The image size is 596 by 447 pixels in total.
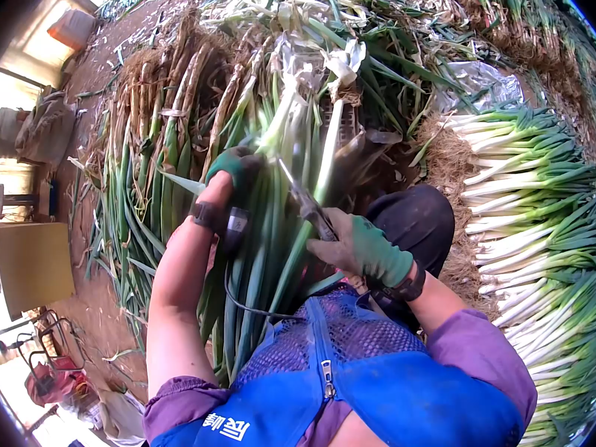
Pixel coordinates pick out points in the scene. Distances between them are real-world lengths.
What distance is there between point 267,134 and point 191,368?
460 mm

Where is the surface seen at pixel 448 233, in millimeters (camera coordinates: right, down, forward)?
(294, 18, 378)

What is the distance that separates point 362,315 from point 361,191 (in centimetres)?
61.3

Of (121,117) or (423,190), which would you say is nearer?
(423,190)

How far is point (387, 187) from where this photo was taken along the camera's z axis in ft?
2.772

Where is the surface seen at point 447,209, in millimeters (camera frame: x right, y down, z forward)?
(285, -28, 369)

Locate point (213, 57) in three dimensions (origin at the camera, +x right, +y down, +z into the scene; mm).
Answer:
(-287, -554, 576)

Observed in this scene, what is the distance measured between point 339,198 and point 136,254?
683 mm

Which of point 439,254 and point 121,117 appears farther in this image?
point 121,117

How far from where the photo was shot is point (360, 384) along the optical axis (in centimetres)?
17.6

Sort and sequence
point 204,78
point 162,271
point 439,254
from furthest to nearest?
point 204,78, point 439,254, point 162,271

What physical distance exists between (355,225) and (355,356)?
181 millimetres

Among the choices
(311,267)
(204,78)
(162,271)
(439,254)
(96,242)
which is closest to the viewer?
(162,271)

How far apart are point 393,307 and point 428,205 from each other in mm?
193

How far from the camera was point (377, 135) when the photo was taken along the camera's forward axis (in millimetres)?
799

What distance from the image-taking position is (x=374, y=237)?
315 millimetres

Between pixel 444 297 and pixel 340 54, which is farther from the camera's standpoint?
pixel 340 54

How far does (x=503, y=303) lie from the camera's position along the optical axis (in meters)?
0.460

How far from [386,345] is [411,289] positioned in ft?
0.336

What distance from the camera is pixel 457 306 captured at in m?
0.290

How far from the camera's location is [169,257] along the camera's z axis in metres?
0.284

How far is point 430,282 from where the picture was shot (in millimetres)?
297

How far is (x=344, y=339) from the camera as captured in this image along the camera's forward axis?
0.242 m
